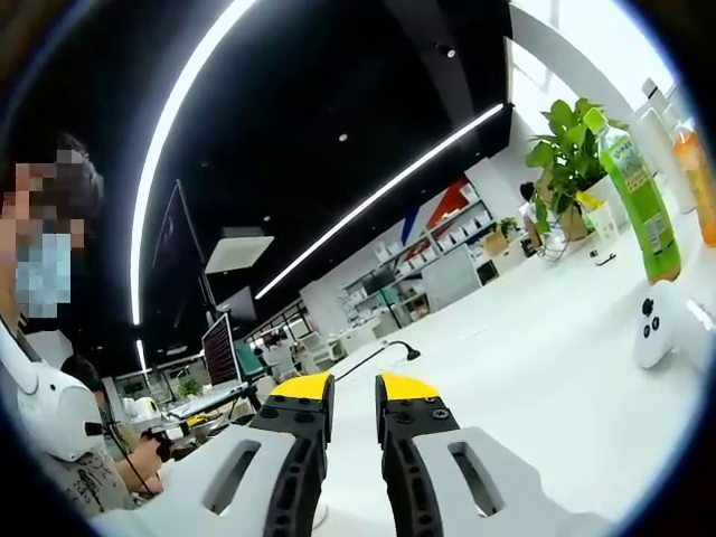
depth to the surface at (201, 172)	2.02 metres.
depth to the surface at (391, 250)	5.47 metres.
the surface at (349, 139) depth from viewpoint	2.71 metres.
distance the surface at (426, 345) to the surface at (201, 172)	2.67 metres.
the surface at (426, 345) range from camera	0.61 metres.
